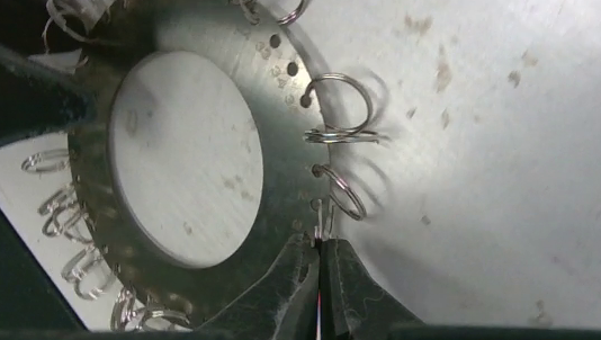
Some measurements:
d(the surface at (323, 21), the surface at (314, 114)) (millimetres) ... 30
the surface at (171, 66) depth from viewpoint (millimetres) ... 198
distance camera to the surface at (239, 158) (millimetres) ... 188
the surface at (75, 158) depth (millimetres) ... 232
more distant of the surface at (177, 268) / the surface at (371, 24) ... surface at (177, 268)
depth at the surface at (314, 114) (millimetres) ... 166
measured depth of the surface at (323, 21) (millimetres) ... 162
